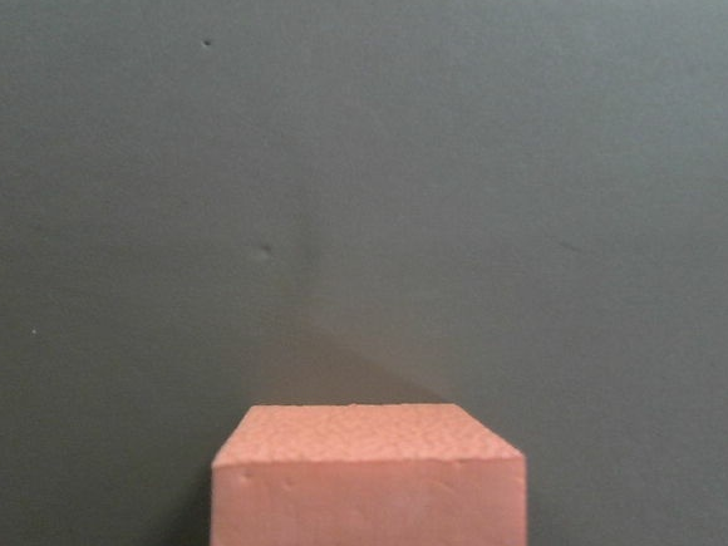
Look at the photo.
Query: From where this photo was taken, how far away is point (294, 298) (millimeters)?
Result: 174 mm
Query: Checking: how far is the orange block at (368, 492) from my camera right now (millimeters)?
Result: 115 mm
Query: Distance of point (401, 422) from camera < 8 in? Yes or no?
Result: yes
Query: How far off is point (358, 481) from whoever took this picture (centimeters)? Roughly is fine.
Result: 12 cm
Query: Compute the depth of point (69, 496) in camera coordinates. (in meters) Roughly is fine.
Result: 0.16 m
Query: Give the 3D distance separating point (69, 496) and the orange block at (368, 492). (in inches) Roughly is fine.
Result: 4 in
